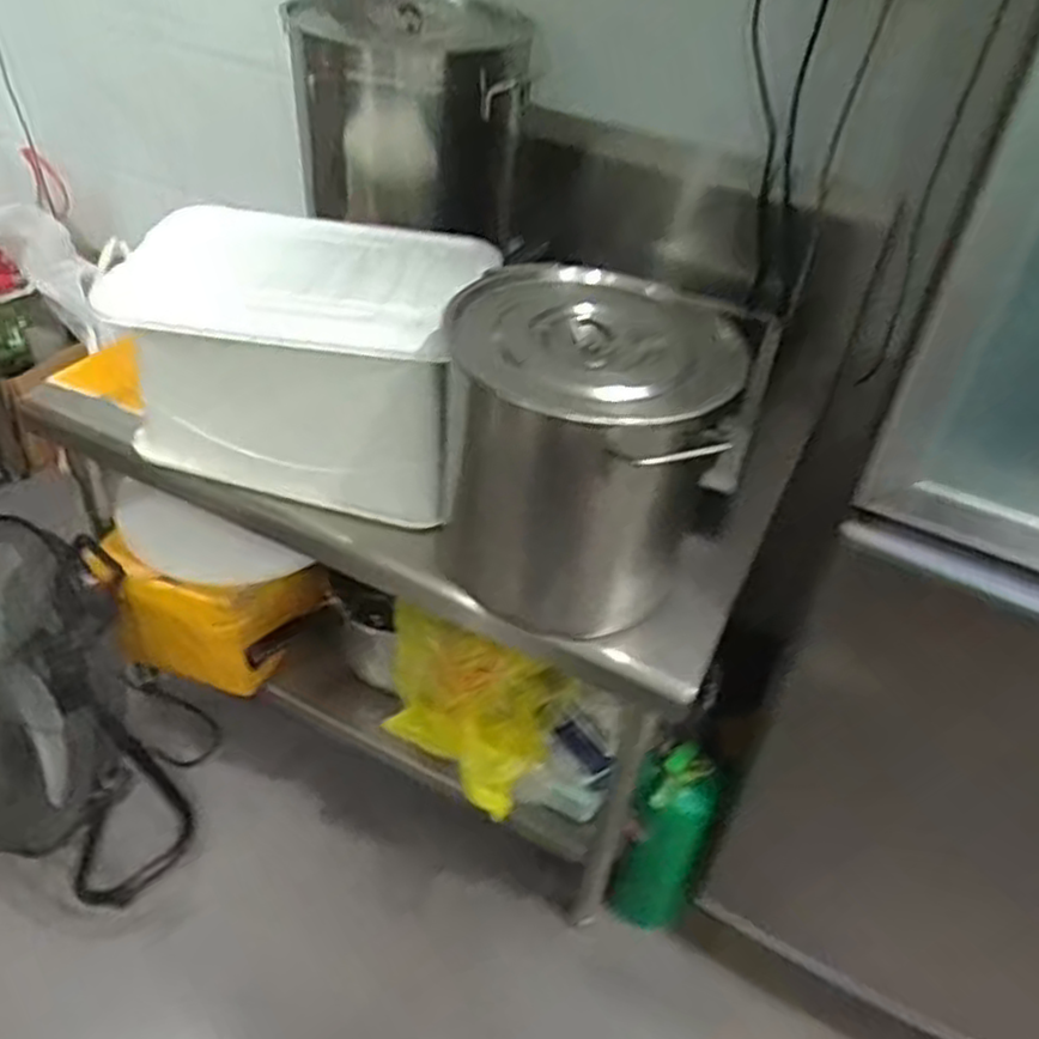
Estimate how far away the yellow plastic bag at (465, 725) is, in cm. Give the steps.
Edges: (394, 625), (567, 700)
True span ≈ 26.2 cm
Span in pixels = √((567 - 394)² + (700 - 625)²) = 189 px
Focal length ≈ 890 px
Depth = focal length × true span / span in pixels = 890 × 26.2 / 189 = 123.4 cm
